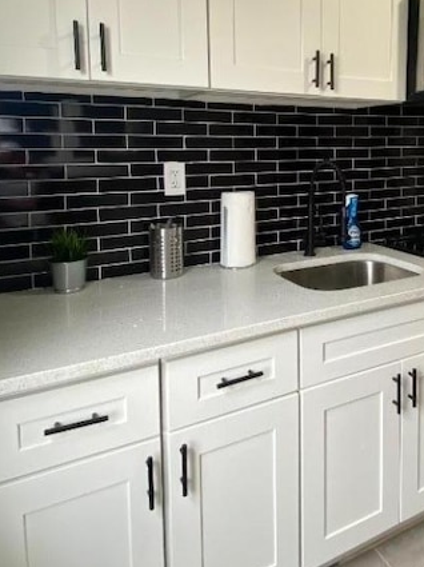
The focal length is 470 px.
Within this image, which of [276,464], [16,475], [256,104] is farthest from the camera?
[256,104]

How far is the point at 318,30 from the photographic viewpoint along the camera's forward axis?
1.49 m

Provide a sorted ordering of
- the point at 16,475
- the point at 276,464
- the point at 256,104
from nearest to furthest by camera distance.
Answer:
the point at 16,475 < the point at 276,464 < the point at 256,104

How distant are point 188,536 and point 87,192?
3.48 feet

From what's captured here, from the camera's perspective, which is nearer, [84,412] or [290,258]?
[84,412]

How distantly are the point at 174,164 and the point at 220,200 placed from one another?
223 mm

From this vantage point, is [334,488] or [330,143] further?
[330,143]

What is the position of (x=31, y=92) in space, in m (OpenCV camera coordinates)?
(-0.57, -0.62, 1.52)

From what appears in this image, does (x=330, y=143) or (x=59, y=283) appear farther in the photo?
(x=330, y=143)

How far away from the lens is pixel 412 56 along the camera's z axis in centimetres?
163

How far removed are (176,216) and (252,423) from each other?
0.80 meters

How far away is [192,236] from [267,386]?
0.70 m

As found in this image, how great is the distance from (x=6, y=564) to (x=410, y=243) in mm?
1705

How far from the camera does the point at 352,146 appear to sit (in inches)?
80.2

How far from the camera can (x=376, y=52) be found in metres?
1.59

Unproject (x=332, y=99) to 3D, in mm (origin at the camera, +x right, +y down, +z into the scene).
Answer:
(451, -694, 1618)

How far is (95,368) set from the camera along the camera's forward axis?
1.18 meters

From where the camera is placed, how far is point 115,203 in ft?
5.65

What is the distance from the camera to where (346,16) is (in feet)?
4.96

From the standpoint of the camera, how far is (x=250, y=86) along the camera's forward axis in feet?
4.75

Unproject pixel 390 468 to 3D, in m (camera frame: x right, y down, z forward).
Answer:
(0.61, 0.60, 1.66)

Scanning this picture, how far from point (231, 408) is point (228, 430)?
56 millimetres

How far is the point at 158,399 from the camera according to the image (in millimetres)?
1281
